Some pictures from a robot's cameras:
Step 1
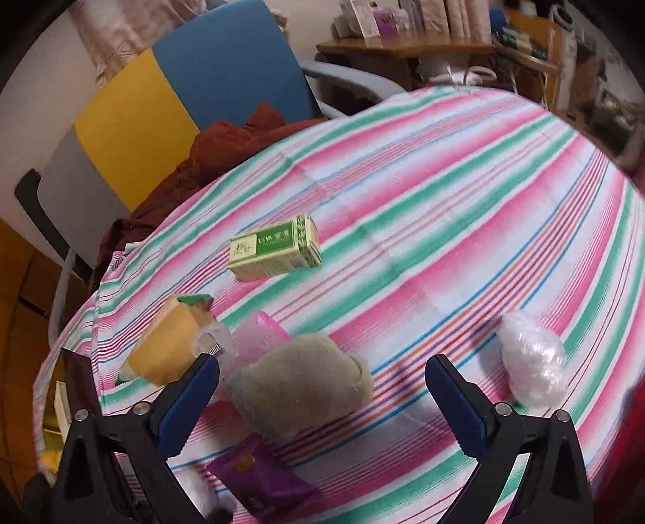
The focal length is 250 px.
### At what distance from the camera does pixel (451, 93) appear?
About 270 mm.

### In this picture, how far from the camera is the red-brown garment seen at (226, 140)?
Looks like 290 mm.

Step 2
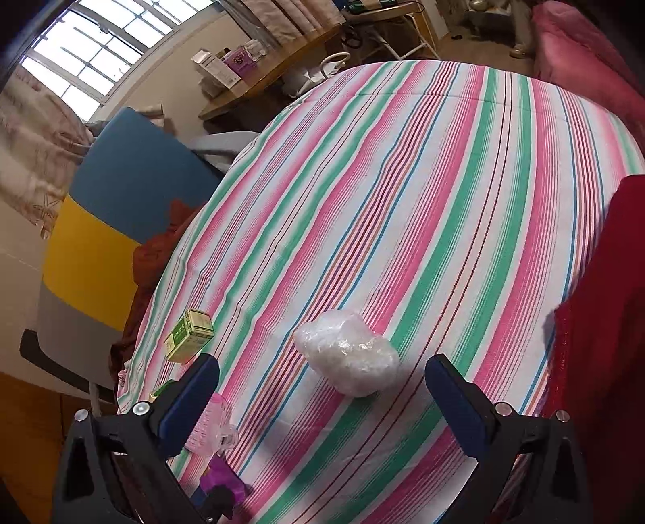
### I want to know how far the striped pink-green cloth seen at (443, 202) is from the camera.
About 170 mm.

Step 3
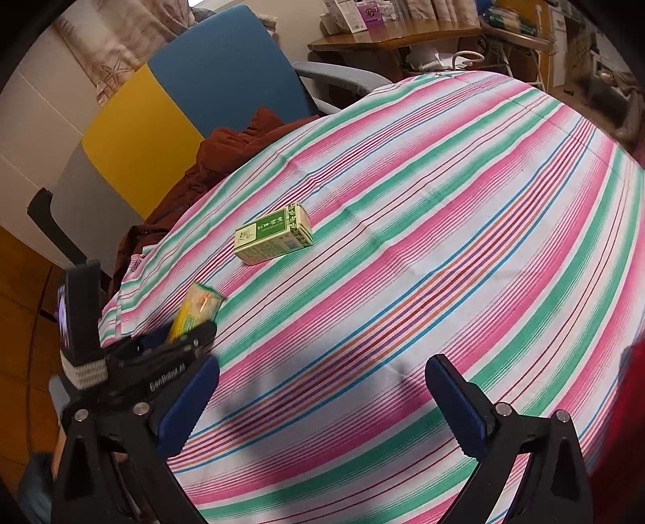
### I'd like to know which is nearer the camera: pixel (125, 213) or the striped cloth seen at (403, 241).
The closer one is the striped cloth seen at (403, 241).

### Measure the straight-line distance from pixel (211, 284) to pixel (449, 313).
That's roughly 236 mm.

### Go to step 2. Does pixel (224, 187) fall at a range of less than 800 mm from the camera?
Yes.

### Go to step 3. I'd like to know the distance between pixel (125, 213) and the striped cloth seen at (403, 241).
Around 982 mm.

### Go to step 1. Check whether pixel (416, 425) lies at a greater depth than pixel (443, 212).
No.

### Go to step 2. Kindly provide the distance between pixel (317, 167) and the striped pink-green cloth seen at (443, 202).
approx 151 mm

